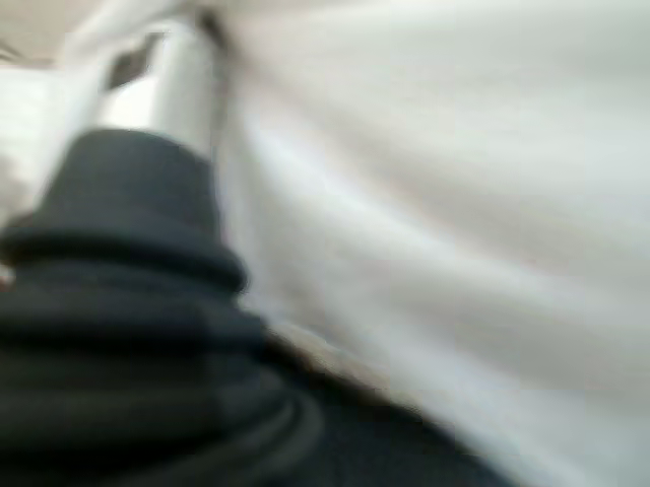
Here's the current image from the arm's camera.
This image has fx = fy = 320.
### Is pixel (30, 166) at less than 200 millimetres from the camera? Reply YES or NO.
NO

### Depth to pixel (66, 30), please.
Somewhere near 50.6 centimetres.

